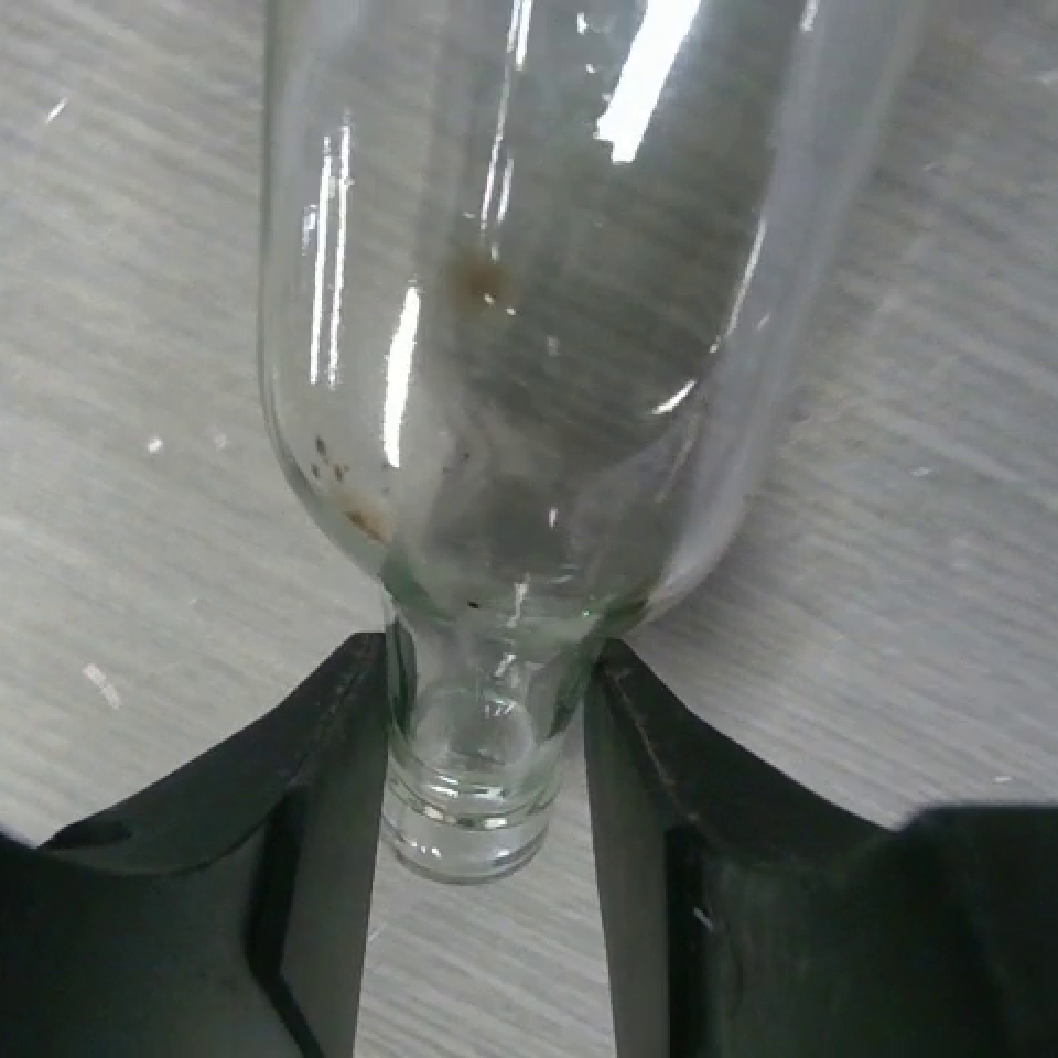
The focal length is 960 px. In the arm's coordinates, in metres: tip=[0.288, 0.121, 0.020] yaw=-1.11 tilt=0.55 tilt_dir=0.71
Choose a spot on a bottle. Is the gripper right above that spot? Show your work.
Bottle: pixel (569, 170)
Spot straight below the gripper: (482, 656)
Error right in the picture: about 0.012 m
Error up in the picture: about 0.071 m
Picture right, in the arm's axes = (cos(yaw), sin(yaw)) = (cos(-1.11), sin(-1.11)) = (0.445, -0.896)
Picture up, in the arm's axes = (-sin(yaw), cos(yaw)) = (0.896, 0.445)
Move = error right * picture right + error up * picture up = 0.012 * (0.445, -0.896) + 0.071 * (0.896, 0.445) = (0.069, 0.021) m
New position = tip + move = (0.288, 0.121) + (0.069, 0.021) = (0.357, 0.142) m
Length of the move = sqrt(0.069^2 + 0.021^2) = 0.072 m
Lined up (within 0.02 m)? 0.072 >= 0.02, so no
